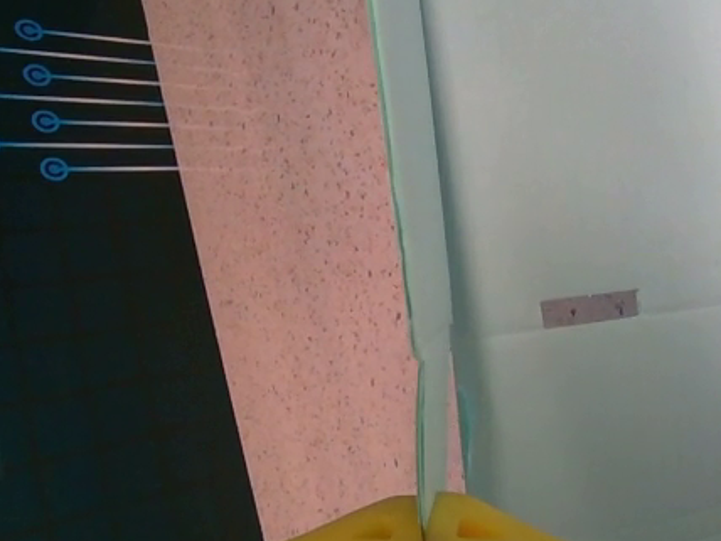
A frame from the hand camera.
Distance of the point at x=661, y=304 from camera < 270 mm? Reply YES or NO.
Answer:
YES
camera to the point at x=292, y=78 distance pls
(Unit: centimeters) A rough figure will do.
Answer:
The depth is 36 cm.
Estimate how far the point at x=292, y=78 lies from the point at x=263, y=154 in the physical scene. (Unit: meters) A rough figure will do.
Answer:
Close to 0.05 m.
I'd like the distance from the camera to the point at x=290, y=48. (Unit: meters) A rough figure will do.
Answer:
It's roughly 0.36 m from the lens.
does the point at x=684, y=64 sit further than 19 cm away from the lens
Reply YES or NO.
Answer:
NO
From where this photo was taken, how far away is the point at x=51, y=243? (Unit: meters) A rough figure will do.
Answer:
Depth: 0.45 m.
